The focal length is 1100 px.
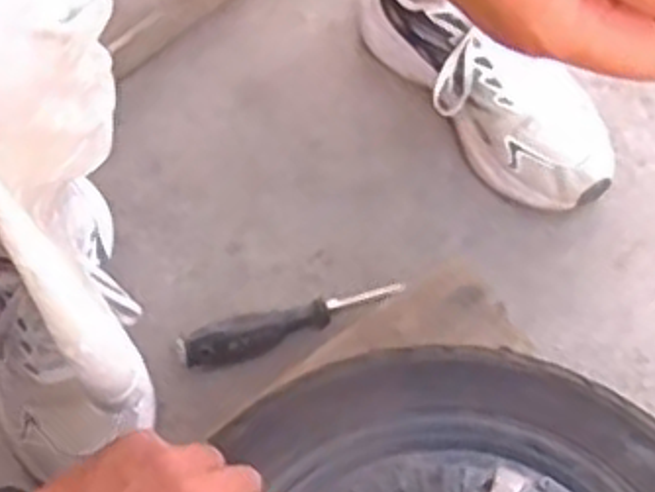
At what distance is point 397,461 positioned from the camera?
2.040 feet

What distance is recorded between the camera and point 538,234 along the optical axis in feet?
2.805

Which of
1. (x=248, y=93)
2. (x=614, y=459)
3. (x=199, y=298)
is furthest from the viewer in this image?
(x=248, y=93)

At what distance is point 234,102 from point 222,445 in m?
0.370

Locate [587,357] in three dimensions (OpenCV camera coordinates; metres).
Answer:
(0.188, 0.081, 0.803)

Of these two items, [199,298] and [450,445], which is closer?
[450,445]

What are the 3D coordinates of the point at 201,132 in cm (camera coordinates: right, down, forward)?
(-10.3, -9.2, 89.9)

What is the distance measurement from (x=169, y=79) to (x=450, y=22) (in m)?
0.242

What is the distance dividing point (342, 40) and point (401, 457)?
1.452 feet

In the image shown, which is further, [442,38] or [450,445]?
[442,38]

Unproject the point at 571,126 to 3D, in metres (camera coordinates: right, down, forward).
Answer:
(0.183, -0.090, 0.841)

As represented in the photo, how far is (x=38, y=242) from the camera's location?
0.479m

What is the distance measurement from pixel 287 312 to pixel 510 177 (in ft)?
0.661

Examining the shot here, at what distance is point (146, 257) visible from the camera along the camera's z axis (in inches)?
33.37

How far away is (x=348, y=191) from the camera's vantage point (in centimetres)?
88.2

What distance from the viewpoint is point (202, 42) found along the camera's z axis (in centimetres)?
94.4

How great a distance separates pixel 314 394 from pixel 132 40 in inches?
16.65

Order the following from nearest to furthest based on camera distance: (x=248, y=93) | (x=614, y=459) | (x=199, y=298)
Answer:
(x=614, y=459) < (x=199, y=298) < (x=248, y=93)

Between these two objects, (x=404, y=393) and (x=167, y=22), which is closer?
(x=404, y=393)

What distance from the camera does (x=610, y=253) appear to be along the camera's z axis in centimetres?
84.6

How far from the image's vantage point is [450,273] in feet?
2.465

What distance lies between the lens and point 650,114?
35.89 inches

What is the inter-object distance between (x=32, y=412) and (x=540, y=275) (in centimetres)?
38.3
